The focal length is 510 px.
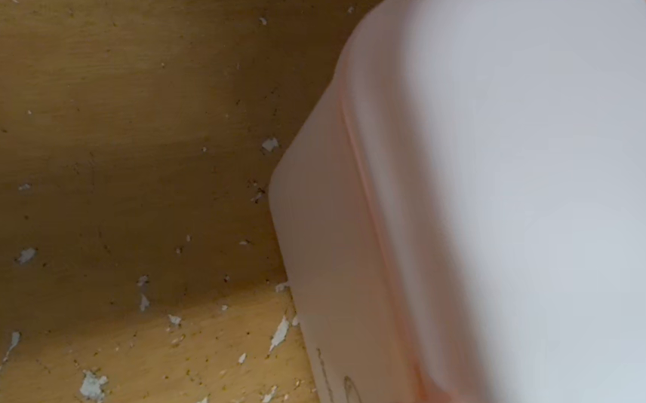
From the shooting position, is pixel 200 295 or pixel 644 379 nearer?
pixel 644 379

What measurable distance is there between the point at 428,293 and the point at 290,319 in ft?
0.479

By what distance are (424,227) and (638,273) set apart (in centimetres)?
4.9

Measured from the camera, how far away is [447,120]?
0.095 m

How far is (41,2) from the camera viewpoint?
227 millimetres

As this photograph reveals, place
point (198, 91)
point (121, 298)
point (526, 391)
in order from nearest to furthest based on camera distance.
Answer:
point (526, 391), point (121, 298), point (198, 91)

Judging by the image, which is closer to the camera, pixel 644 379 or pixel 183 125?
pixel 644 379

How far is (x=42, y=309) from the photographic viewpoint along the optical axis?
0.684ft

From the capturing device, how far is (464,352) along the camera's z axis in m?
0.090

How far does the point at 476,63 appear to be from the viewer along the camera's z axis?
9.9 cm

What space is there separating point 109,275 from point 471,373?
0.551 feet

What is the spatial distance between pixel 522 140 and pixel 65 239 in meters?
0.183

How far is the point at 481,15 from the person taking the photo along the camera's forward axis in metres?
0.101

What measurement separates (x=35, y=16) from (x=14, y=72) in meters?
0.024

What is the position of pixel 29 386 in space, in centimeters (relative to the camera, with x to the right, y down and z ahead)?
(-10.6, 6.5, 20.3)

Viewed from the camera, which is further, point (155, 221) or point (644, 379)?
point (155, 221)

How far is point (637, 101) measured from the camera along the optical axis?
109mm

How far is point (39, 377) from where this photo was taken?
0.205 m

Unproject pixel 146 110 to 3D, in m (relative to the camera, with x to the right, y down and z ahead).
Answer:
(-0.072, -0.036, 0.232)

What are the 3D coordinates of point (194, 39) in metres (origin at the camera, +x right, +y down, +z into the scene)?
(-0.055, -0.068, 0.243)

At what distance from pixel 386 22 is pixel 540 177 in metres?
0.043

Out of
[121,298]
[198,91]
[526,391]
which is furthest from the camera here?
[198,91]

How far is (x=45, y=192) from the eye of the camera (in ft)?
0.708
